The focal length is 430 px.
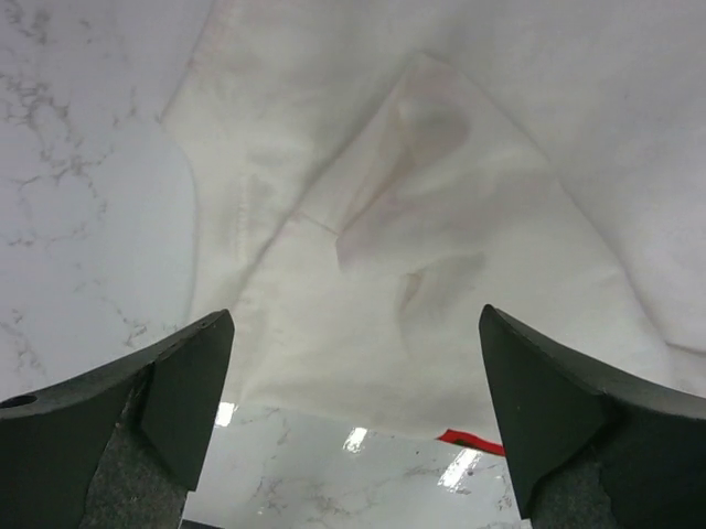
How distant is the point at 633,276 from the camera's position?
0.222 meters

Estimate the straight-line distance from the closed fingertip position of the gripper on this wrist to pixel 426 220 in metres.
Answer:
0.085

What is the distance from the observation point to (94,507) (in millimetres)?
75

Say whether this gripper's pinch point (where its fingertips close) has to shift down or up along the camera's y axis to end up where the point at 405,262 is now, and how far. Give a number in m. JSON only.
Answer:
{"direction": "up", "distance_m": 0.020}

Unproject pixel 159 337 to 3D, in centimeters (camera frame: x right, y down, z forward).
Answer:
(-12.5, 4.5, 26.8)

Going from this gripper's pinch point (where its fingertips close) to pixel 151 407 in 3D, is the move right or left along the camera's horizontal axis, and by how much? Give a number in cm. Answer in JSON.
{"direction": "left", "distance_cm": 4.3}

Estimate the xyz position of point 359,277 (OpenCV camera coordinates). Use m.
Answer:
(0.000, 0.006, 0.235)

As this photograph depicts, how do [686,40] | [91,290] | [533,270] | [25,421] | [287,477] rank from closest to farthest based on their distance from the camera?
[25,421], [686,40], [533,270], [91,290], [287,477]

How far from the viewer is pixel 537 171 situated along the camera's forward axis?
0.198 metres

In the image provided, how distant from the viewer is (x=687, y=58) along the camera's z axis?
0.560 ft

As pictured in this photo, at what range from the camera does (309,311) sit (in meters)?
0.249

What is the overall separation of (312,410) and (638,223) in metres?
0.221

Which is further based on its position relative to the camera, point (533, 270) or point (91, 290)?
point (91, 290)

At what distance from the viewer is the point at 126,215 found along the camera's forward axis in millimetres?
226

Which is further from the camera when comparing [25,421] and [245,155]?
[245,155]

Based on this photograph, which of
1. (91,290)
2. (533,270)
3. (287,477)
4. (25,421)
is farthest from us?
(287,477)

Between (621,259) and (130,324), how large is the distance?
0.921 ft

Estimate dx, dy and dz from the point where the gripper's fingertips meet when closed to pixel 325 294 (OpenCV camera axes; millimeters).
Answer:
(-17, -3, 93)

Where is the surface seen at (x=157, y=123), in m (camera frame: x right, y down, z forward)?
(-0.094, -0.066, 0.200)

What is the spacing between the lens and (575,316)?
0.237 meters

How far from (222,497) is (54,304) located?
20.7 cm

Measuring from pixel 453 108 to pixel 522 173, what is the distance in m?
0.045

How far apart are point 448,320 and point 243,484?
0.226m

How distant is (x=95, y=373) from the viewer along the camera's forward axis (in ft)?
0.303

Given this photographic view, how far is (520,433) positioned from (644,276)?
6.18 inches

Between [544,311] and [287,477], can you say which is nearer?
[544,311]

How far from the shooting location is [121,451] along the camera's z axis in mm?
81
